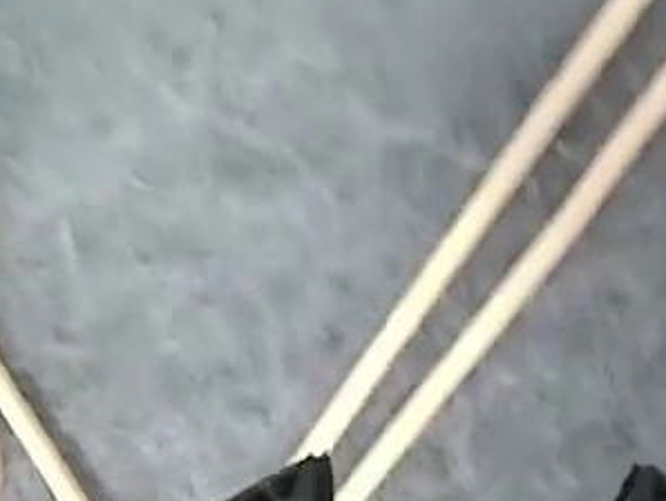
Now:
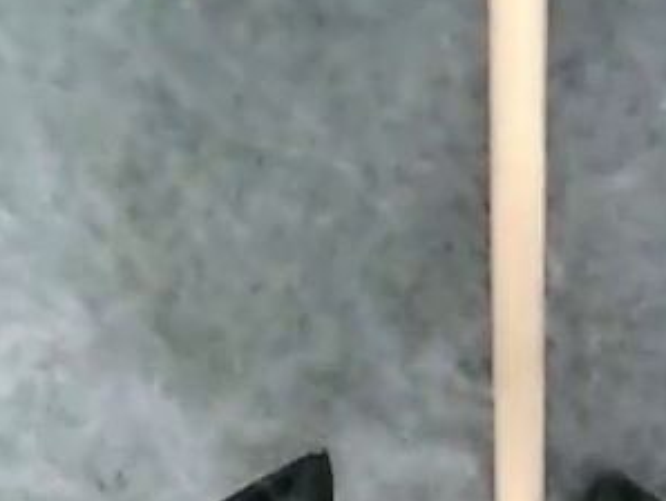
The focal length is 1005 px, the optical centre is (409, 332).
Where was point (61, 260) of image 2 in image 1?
[330, 12]
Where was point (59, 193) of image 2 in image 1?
out of view
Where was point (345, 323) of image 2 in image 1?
[484, 86]
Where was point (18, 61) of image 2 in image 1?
out of view
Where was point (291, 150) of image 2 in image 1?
out of view
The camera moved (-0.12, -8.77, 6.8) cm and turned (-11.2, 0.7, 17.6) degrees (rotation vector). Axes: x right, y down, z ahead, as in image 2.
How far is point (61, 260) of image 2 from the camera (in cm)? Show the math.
Same point in image 1: (330, 12)
Lens distortion: small
Corrected for the turn = (330, 12) rotated by (11.2, -0.7, -17.6) degrees = (178, -173)
Shift in y = -173 − 260 = -433 px
Pixels from centre = -173 − 332 = -505 px
Depth = (focal length × move down − pixels from centre × move ahead) / shift = (1005 × (-8.77) − (-505) × 6.8) / (-433) = (-8813.85 − (-3434)) / (-433) = -5379.85 / (-433) = 12.4 cm
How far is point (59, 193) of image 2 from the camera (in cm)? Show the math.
Same point in image 1: out of view, so can't triangulate
Depth ≈ 12.2 cm
